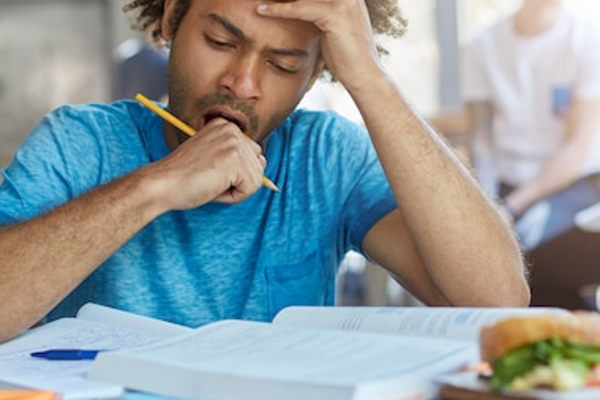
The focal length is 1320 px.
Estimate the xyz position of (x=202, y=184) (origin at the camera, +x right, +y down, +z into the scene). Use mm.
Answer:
(-100, -16, 1364)

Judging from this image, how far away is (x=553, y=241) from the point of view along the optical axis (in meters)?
3.41

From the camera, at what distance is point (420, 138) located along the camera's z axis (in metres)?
1.52

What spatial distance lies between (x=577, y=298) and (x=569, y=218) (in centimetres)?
27

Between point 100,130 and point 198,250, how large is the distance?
199 millimetres

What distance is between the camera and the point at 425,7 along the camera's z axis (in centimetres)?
597

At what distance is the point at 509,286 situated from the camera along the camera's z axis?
1521mm

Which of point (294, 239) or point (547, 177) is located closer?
point (294, 239)

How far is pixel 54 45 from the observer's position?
464 inches

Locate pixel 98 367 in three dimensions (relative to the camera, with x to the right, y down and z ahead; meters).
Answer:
(-0.14, 0.12, 0.92)

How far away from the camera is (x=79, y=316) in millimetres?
1311

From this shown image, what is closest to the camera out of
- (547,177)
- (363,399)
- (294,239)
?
(363,399)

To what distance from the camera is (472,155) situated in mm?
4080

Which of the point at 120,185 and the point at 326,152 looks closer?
the point at 120,185

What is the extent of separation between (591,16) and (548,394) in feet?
11.3

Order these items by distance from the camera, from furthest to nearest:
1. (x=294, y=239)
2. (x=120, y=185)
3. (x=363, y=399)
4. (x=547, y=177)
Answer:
(x=547, y=177) → (x=294, y=239) → (x=120, y=185) → (x=363, y=399)

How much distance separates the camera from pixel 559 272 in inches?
134

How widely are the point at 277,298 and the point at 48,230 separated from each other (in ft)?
1.08

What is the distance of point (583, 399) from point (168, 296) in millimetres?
834

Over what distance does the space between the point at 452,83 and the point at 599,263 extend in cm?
258

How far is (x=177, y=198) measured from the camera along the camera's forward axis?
1.36 metres

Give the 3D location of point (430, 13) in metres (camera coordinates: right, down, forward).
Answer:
(0.59, -0.84, 5.94)

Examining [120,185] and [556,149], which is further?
[556,149]
